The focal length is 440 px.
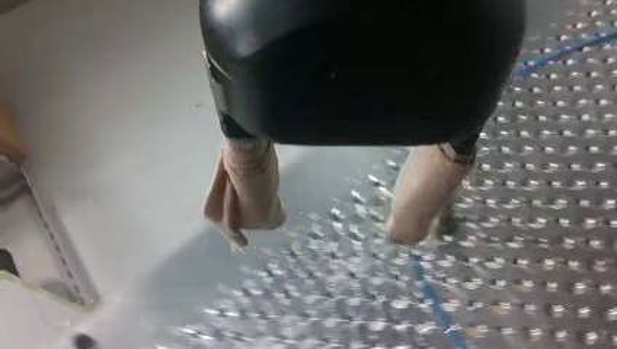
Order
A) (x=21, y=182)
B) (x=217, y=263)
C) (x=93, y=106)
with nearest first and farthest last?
(x=217, y=263) < (x=21, y=182) < (x=93, y=106)

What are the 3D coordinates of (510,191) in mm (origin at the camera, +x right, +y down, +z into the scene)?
(131, 2, 295)

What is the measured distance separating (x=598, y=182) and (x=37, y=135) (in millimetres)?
1598

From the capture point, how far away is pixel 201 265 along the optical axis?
0.310 meters

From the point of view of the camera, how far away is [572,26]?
36.3cm

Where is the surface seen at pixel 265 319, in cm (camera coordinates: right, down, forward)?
(-3.1, 8.3, 28.2)

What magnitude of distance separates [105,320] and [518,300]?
26.6 cm

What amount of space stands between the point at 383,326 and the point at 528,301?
0.085 m

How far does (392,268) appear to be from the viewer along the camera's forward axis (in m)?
0.283

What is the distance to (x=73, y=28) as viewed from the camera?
1.757 meters

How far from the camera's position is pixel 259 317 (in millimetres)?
283

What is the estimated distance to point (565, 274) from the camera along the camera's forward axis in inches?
10.26

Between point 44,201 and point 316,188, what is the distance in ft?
4.137

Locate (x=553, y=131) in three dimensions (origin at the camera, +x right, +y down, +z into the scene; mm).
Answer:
(169, -40, 313)

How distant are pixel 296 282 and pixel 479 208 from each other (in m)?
0.130

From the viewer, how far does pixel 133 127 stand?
4.589 feet

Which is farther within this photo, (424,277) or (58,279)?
(58,279)

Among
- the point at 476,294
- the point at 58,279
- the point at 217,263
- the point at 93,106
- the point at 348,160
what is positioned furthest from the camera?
the point at 93,106

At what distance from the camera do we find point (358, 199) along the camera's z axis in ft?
1.028

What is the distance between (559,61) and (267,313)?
0.955ft

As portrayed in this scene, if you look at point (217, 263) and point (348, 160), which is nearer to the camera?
point (217, 263)

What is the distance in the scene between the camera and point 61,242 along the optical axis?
1227 millimetres

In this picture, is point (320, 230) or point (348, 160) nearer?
point (320, 230)
